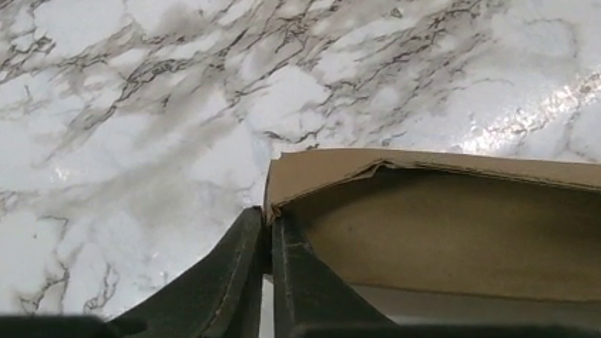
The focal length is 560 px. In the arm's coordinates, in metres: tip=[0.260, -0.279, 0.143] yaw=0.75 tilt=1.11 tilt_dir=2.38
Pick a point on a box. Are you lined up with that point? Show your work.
Box: at (442, 237)
Spot straight below the gripper: (315, 252)
Error right in the picture ≈ 0.046 m
Error up in the picture ≈ -0.003 m
Picture right, in the arm's axes = (cos(yaw), sin(yaw)) = (cos(0.75), sin(0.75)) = (0.732, 0.682)
Picture up, in the arm's axes = (-sin(yaw), cos(yaw)) = (-0.682, 0.732)
Move = error right × picture right + error up × picture up = 0.046 × (0.732, 0.682) + (-0.003) × (-0.682, 0.732) = (0.036, 0.029) m
Goal = tip + move = (0.260, -0.279) + (0.036, 0.029) = (0.296, -0.250) m
Length of the move = √(0.036² + 0.029²) = 0.046 m
Lined up (within 0.02 m)? 0.046 ≥ 0.02, so no
